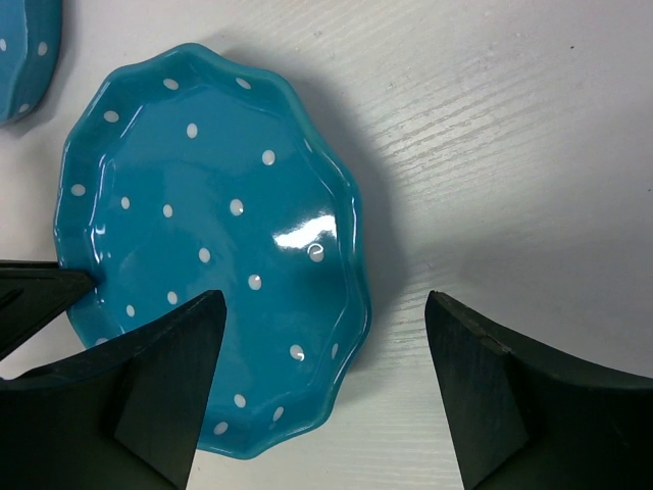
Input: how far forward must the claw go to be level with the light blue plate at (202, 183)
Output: ~0.071 m
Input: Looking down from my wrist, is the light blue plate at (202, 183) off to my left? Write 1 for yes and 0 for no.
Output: 1
